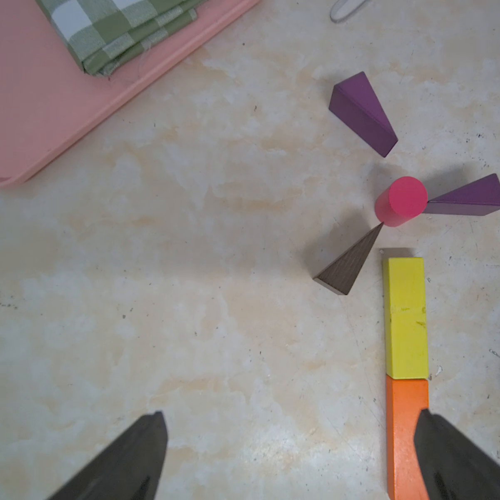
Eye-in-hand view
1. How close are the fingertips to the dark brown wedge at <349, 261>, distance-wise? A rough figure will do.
approx 5 in
